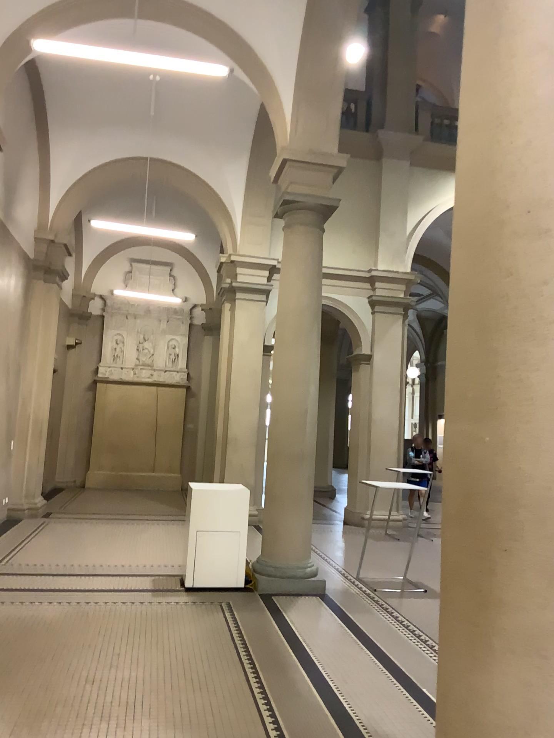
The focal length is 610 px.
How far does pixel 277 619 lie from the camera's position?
4.98 metres

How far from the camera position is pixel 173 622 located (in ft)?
15.7

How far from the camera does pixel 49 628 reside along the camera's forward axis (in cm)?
447

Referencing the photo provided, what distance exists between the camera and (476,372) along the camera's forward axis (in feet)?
8.27

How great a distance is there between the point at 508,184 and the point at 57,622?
14.0ft

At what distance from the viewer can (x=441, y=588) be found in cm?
248

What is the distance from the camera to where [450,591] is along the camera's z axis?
2443mm

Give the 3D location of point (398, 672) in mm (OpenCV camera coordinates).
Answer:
(825, 2098, 4137)

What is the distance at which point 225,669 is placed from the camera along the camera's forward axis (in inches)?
161

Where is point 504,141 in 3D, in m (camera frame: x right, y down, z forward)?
(0.96, -0.92, 2.56)

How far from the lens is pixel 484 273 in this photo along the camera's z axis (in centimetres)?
254

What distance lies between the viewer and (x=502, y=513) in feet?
7.76

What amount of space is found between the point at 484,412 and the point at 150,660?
298cm

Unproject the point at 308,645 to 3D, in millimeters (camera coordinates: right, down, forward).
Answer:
(241, 2094, 4504)

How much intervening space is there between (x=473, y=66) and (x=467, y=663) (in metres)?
2.49
